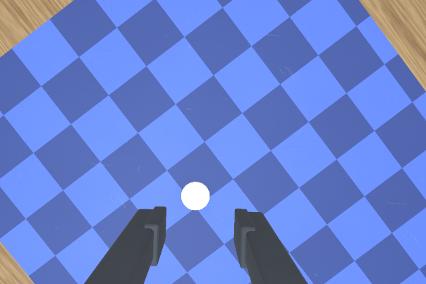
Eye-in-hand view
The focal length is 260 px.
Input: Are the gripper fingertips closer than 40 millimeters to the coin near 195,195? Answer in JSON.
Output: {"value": false}
